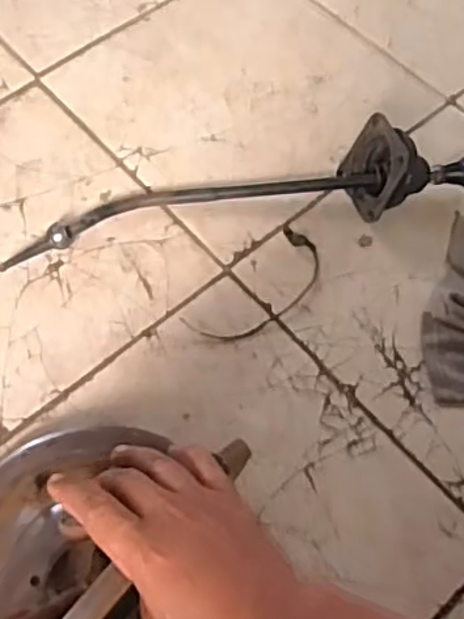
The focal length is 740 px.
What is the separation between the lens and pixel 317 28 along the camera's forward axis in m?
1.038

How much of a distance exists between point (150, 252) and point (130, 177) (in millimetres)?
112

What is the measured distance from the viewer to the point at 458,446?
2.581ft

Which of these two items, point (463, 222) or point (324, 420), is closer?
point (324, 420)

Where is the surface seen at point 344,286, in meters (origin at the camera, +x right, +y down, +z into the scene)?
(0.130, -0.027, 0.868)

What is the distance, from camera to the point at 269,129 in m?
0.955

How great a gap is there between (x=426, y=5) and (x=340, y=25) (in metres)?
0.131

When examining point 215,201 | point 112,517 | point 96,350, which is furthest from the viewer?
point 215,201

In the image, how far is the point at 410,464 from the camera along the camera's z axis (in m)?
0.780

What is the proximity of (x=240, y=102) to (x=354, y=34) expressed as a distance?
0.206 metres

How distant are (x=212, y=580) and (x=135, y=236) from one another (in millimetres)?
557

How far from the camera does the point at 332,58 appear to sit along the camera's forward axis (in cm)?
101.2

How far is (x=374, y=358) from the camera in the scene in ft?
2.726

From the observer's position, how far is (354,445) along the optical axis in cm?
78.5

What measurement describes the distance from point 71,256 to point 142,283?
93 millimetres

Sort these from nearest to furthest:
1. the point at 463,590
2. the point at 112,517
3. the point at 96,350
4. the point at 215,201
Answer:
the point at 112,517
the point at 463,590
the point at 96,350
the point at 215,201

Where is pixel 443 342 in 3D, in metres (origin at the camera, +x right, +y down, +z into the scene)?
(0.233, 0.036, 0.838)

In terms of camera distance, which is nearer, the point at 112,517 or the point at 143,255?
the point at 112,517

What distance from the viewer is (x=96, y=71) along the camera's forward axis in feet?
3.251

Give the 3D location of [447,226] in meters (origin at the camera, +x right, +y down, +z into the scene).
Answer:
(0.261, -0.102, 0.907)

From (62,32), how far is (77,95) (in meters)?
0.118

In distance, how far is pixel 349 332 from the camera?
0.843 meters

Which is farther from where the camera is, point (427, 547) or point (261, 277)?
point (261, 277)
